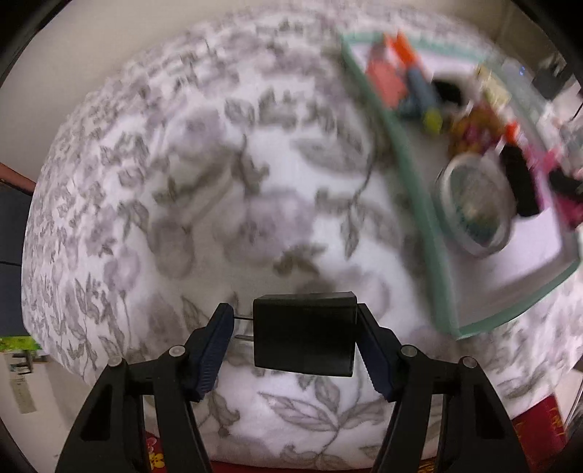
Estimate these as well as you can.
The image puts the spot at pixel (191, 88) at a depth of 206 millimetres.
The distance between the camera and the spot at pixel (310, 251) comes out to 153 millimetres.
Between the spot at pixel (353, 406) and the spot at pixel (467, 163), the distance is 193 millimetres.
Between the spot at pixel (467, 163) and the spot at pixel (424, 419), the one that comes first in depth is the spot at pixel (424, 419).
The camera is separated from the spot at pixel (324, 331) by 100 millimetres.
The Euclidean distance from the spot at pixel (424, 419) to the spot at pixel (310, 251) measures 124 millimetres.
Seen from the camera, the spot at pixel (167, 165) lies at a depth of 188 millimetres.
